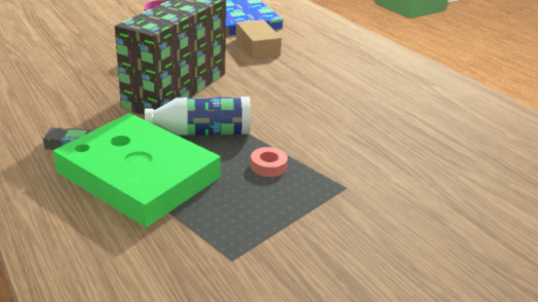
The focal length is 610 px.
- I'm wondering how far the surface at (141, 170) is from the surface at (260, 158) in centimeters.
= 20.1
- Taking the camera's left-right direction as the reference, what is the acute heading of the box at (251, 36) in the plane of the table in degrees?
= 70
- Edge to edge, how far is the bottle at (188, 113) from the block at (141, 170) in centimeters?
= 0.6
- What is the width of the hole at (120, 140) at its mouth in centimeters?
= 3.4
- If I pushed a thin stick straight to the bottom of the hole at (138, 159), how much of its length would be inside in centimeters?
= 0.4
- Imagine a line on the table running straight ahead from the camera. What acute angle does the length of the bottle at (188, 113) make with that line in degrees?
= 81
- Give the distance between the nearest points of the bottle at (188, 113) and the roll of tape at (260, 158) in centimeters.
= 5.5
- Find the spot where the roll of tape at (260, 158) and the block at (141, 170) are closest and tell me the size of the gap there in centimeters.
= 5.7
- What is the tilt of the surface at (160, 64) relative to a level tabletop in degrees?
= 90
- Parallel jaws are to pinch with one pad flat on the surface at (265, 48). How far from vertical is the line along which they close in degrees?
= 90
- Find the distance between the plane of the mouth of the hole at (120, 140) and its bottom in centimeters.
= 1.6
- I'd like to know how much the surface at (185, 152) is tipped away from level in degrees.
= 0
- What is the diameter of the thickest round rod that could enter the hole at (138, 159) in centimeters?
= 4.5
